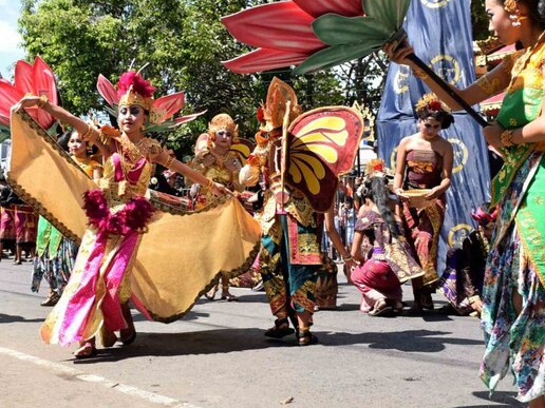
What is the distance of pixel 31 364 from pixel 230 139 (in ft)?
11.1

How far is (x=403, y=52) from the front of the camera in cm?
376

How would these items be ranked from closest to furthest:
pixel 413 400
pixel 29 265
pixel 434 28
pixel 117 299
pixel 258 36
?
pixel 258 36 < pixel 413 400 < pixel 117 299 < pixel 434 28 < pixel 29 265

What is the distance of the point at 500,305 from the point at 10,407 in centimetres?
256

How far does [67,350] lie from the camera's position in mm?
6072

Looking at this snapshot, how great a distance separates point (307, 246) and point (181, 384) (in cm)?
192

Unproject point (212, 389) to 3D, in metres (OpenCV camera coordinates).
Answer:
(-0.36, 1.10, 4.71)

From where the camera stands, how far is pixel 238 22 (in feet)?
12.3

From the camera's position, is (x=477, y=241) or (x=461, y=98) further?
(x=477, y=241)

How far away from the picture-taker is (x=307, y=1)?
3.61 m

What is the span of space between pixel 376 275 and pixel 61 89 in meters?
20.4

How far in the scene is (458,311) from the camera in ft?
27.1

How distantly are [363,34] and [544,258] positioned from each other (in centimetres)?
127

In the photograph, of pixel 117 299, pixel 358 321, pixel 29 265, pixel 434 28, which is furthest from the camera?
pixel 29 265

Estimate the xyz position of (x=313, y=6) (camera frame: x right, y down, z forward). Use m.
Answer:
(0.19, -0.91, 3.62)

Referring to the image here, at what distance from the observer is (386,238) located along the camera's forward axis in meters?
8.43

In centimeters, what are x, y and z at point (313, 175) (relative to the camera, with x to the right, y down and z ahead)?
(33, -24, 658)

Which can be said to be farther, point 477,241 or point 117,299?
point 477,241

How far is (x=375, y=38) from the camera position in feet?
12.1

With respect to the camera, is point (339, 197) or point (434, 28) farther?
point (339, 197)

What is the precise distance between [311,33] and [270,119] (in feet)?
9.36

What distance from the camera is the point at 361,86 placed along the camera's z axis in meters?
22.5

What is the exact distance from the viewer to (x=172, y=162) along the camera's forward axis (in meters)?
6.04
